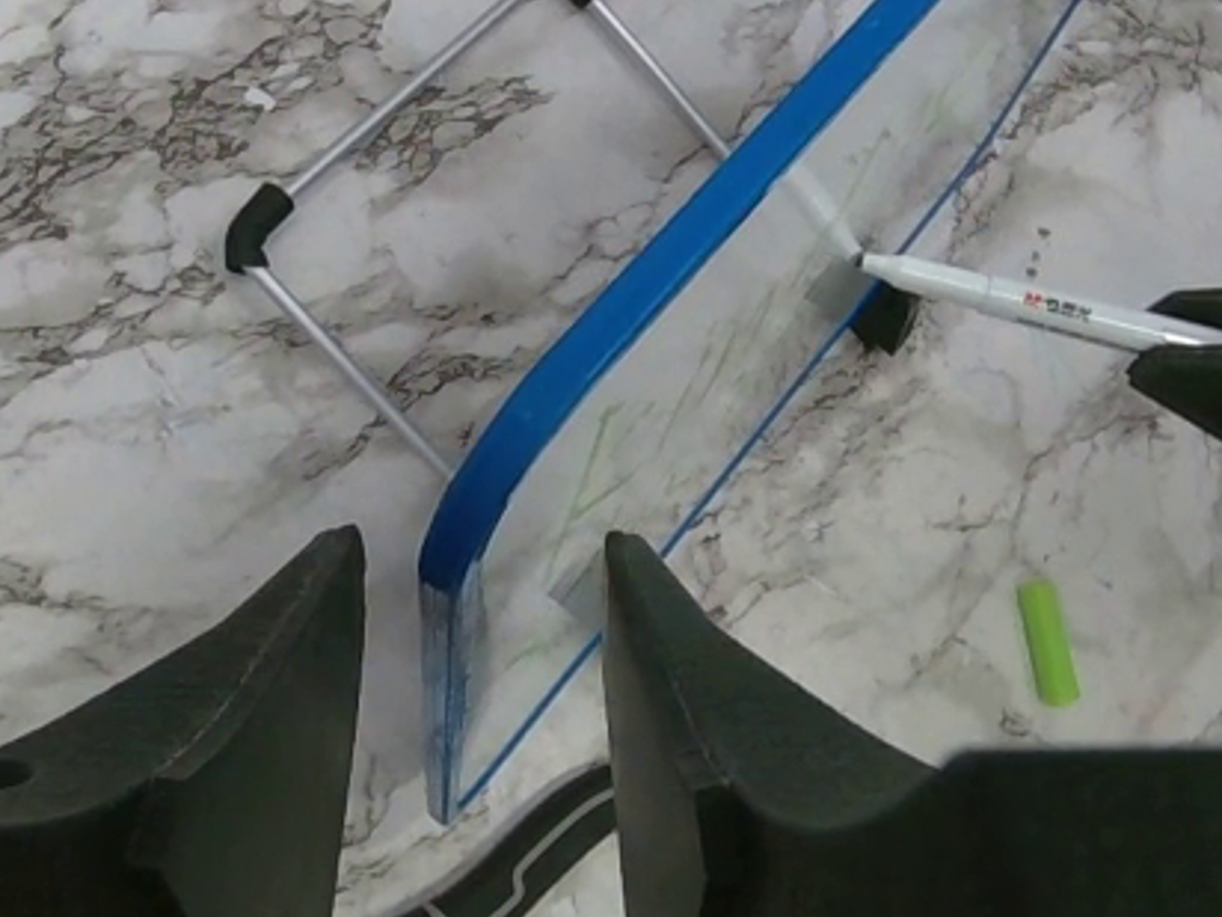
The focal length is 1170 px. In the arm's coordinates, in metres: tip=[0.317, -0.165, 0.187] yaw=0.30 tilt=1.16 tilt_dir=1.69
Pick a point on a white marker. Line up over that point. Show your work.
White marker: pixel (1107, 324)
Going straight down, the gripper lands at: (482, 559)
Gap right in the picture ≈ 0.167 m
Gap up in the picture ≈ 0.067 m
Picture right, in the arm's axes = (cos(yaw), sin(yaw)) = (cos(0.30), sin(0.30)) = (0.955, 0.296)
Picture up, in the arm's axes = (-sin(yaw), cos(yaw)) = (-0.296, 0.955)
Move = gap right · picture right + gap up · picture up = 0.167 · (0.955, 0.296) + 0.067 · (-0.296, 0.955) = (0.140, 0.113) m
Target = tip + move = (0.317, -0.165) + (0.140, 0.113) = (0.457, -0.052) m
Distance to move = √(0.140² + 0.113²) = 0.180 m
Lined up to begin with (within 0.02 m)? 0.180 ≥ 0.02, so no
